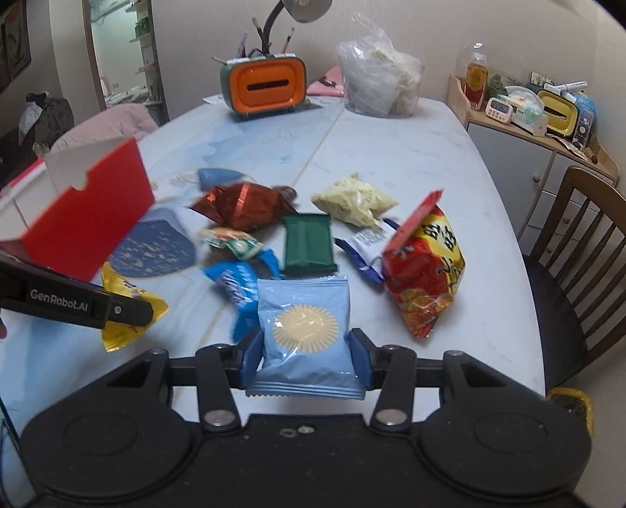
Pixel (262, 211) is 0.031 m above the table.
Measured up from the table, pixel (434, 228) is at 0.072 m.
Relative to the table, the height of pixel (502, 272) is 0.000 m.
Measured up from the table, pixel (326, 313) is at 0.078 m.
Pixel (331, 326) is 0.079 m above the table.
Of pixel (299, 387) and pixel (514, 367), pixel (299, 387) is higher.
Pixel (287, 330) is 0.079 m above the table.
